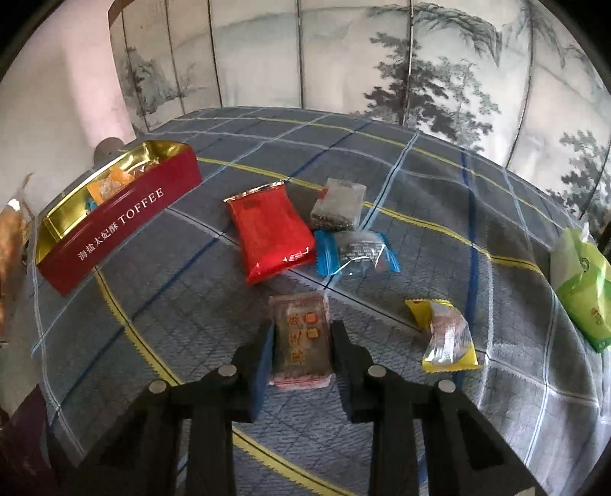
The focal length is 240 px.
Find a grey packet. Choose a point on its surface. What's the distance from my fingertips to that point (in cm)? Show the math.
Where the fingertips would meet: pixel (303, 328), depth ≈ 12.9 cm
Grey packet: pixel (338, 208), depth ≈ 17.3 cm
Ahead = object depth − fingertip depth = 17.3 − 12.9 = 4.4 cm
Right of the fingertips ≈ 2.7 cm
Down from the fingertips ≈ -7.8 cm
Distance = √(ahead² + right² + down²) = √(4.4² + 2.7² + (-7.8)²) = 9.4 cm
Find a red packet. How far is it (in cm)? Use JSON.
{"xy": [269, 233], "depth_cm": 17.7}
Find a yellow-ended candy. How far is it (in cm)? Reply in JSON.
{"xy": [447, 336], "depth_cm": 10.7}
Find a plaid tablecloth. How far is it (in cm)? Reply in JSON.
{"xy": [420, 191], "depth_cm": 23.5}
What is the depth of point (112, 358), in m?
0.119
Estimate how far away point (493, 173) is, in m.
0.302
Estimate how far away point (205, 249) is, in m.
0.186
